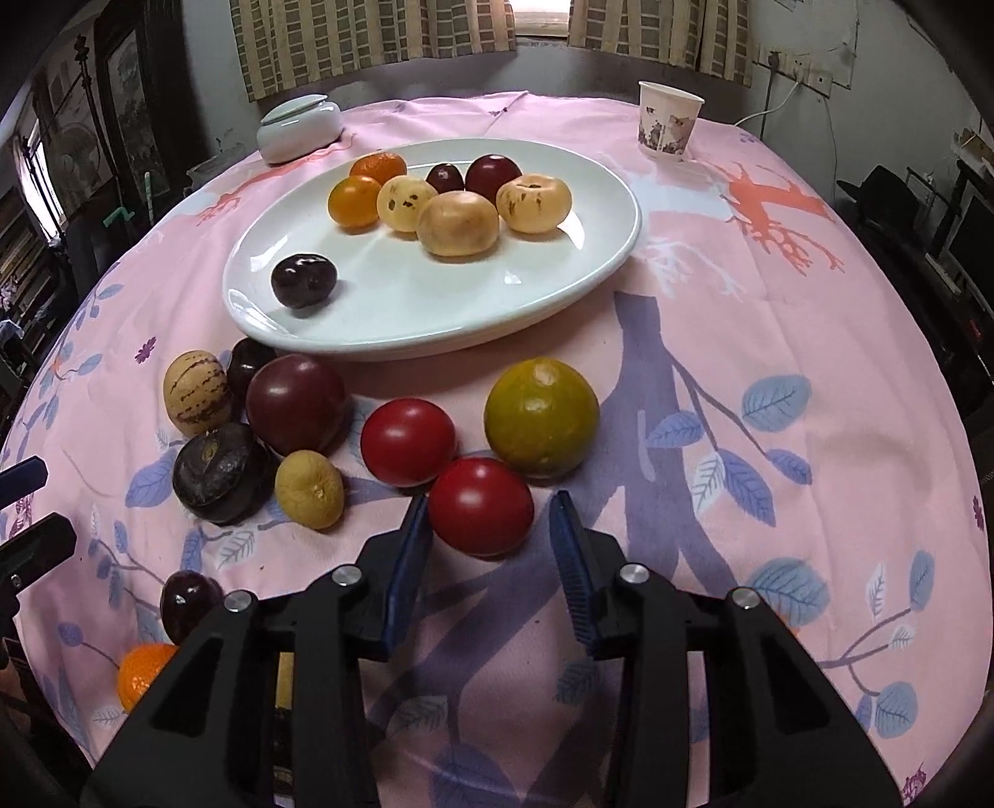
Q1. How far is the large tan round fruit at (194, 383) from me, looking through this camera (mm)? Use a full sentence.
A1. From the viewpoint of this photo, the large tan round fruit at (194, 383) is 129 mm away.

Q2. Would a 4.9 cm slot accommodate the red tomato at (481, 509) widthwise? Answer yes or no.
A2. yes

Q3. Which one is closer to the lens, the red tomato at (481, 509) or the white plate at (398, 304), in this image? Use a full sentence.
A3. Comparing the red tomato at (481, 509) and the white plate at (398, 304), the smaller distance from the camera belongs to the red tomato.

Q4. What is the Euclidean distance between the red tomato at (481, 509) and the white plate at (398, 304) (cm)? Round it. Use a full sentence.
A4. The straight-line distance between the red tomato at (481, 509) and the white plate at (398, 304) is 12 cm.

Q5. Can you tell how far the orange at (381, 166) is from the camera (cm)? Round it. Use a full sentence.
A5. The depth of the orange at (381, 166) is 24 cm.

